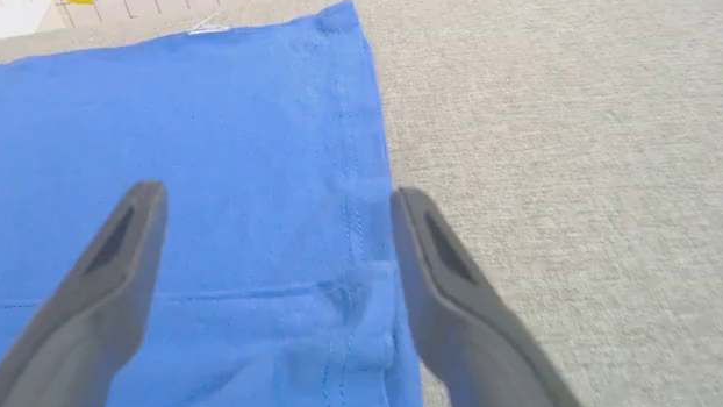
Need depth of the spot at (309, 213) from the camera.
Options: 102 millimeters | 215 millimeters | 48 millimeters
215 millimeters

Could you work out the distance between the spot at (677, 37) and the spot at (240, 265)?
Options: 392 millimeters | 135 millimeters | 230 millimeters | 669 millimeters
230 millimeters

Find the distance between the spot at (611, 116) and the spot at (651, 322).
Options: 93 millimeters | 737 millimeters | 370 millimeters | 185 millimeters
93 millimeters

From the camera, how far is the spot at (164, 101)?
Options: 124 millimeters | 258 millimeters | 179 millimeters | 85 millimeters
258 millimeters

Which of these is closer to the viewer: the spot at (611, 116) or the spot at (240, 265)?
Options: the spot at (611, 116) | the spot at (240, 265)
the spot at (240, 265)

